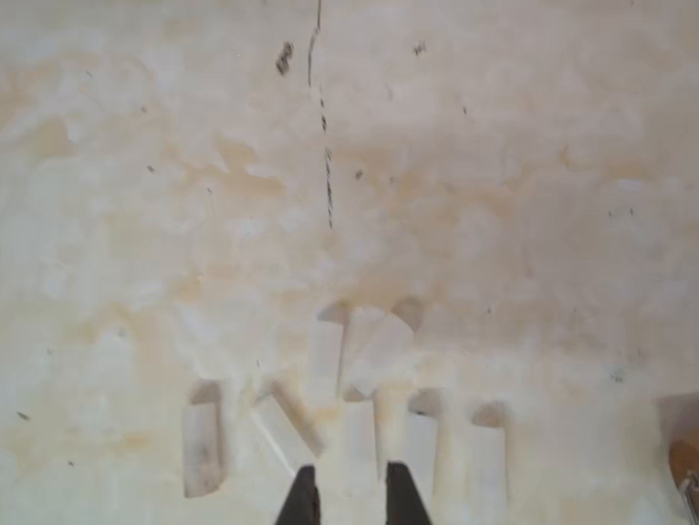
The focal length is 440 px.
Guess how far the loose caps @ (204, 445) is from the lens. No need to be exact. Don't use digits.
twenty-one centimetres
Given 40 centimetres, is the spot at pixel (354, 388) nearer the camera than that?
yep
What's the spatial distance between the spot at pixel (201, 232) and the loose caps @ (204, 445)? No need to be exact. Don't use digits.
ten centimetres
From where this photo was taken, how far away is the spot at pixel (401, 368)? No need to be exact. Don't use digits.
twenty-one centimetres
